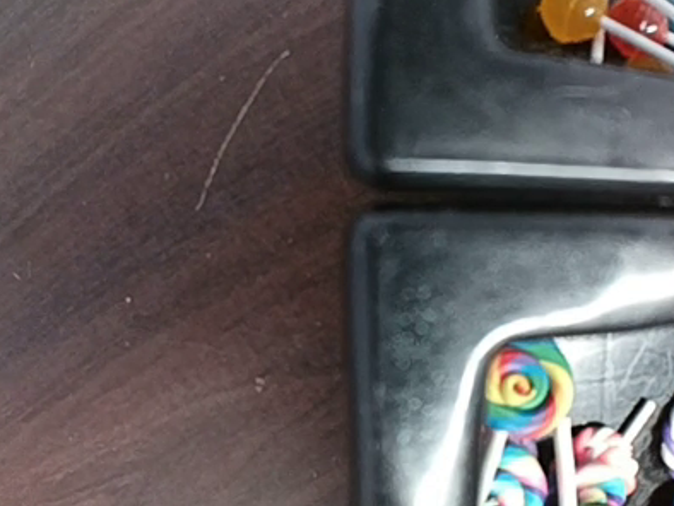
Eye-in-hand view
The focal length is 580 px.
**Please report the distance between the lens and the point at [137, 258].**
Maybe 0.176 m.

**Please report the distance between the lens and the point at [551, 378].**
Maybe 0.109 m.

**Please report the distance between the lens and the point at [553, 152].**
Maybe 0.038 m.

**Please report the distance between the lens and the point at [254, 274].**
Maybe 0.173 m.

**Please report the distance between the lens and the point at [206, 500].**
Maybe 0.179 m.

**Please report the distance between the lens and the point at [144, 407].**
Maybe 0.179 m.

